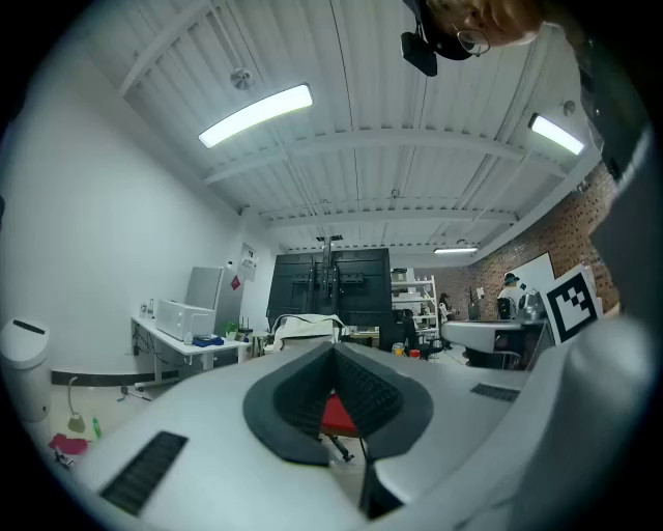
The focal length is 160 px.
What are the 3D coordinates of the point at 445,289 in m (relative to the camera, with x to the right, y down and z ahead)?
(3.362, 0.802, 3.978)

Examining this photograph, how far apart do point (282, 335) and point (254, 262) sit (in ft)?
8.463

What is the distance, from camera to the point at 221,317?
1.580 metres

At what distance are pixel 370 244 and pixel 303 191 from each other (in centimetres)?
250.7

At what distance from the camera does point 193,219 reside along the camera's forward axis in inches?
68.60

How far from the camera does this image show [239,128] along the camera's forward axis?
1.035m

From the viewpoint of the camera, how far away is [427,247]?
13.280ft

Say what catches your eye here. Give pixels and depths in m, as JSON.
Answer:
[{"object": "backpack", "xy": [306, 329], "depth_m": 0.687}]

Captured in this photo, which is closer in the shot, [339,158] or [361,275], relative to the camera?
[361,275]

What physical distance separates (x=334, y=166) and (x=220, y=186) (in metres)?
1.952

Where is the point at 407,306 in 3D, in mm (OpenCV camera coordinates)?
(2125, 1230, 4050)

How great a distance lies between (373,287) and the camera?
1331mm

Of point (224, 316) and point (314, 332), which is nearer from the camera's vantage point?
point (314, 332)

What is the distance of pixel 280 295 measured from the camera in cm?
155.2

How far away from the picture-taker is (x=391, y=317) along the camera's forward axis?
1201mm

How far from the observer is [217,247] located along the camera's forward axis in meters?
2.176

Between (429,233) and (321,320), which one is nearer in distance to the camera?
(321,320)

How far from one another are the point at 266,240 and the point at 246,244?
66.4cm
